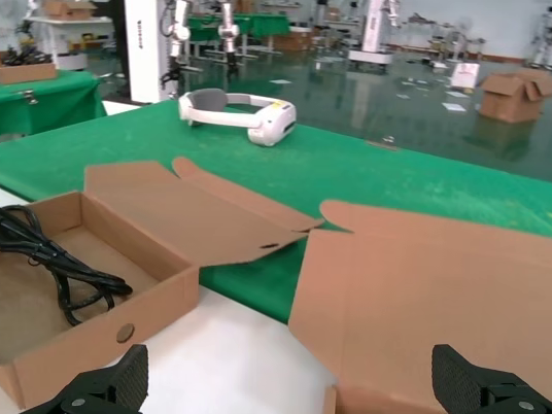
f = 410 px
Guess how far the white headset is from the lens. Report lengths in cm. If it isn't there, say not visible.
=> 76.8 centimetres
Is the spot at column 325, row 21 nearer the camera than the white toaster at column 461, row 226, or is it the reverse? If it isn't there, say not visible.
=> not visible
Say the depth of the torn box at column 142, row 305. Report lengths in cm. If it isn't there, say not visible.
=> 36.4 centimetres
